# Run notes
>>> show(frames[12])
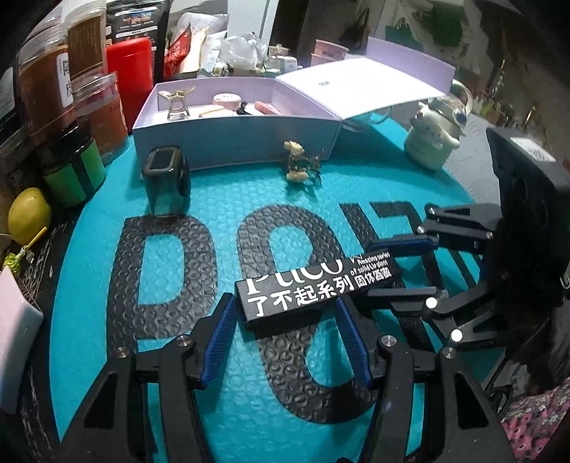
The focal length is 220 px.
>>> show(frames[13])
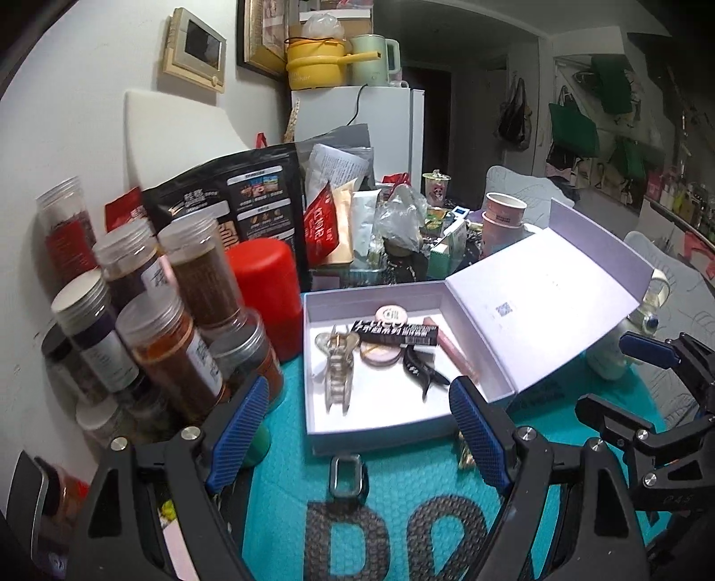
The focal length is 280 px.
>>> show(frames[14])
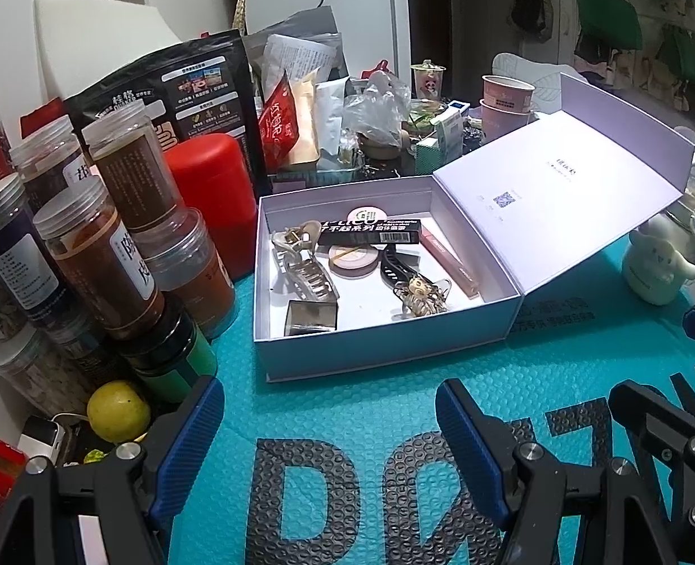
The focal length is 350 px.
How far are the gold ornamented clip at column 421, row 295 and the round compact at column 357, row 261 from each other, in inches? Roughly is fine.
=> 4
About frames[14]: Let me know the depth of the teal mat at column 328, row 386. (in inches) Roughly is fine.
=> 11
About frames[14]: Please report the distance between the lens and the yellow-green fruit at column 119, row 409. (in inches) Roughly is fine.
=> 9
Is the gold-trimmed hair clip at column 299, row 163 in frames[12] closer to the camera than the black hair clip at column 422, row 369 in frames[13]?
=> yes
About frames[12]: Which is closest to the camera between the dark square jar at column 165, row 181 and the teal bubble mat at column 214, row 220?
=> dark square jar
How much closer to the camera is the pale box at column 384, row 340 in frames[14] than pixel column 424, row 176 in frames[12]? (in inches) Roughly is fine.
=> 2
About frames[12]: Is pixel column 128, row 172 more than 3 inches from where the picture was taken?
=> yes
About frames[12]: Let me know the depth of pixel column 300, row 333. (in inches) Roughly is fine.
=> 5
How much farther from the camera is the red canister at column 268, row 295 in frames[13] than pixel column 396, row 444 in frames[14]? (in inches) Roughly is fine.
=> 3
